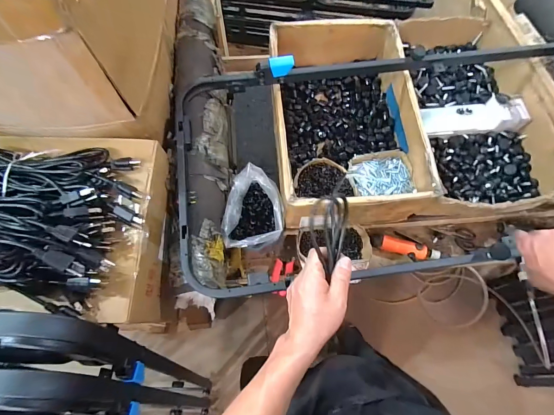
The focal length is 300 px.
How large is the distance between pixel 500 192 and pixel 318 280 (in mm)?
669

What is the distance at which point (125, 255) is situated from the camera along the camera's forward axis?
52.6 cm

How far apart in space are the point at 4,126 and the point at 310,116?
2.298ft

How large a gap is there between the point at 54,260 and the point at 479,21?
3.944 feet

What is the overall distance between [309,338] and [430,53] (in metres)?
0.96

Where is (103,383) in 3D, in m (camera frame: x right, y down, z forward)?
(-0.274, 0.278, 0.481)

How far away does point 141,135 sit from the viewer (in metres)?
0.62

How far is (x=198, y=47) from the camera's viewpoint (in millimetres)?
758

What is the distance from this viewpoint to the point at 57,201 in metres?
0.51

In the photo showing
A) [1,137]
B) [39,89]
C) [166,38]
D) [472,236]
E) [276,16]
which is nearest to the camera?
[39,89]

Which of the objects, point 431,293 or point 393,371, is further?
point 431,293

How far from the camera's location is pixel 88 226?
489 millimetres

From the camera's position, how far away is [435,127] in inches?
32.70

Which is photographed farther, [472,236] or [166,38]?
[472,236]

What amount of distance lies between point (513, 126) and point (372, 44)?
0.46 meters

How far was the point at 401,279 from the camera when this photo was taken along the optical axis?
54.50 inches

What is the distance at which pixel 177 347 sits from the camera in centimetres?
132.6

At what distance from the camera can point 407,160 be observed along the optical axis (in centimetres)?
78.4

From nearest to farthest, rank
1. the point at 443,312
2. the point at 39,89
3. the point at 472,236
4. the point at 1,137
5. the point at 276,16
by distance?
the point at 39,89
the point at 1,137
the point at 472,236
the point at 443,312
the point at 276,16

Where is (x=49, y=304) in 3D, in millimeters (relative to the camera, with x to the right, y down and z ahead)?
(-361, 155, 483)

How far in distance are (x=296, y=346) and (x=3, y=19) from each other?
22.25 inches

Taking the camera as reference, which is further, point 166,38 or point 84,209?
point 166,38

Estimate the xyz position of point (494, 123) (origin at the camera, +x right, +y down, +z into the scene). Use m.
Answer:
(0.587, -0.227, 0.819)
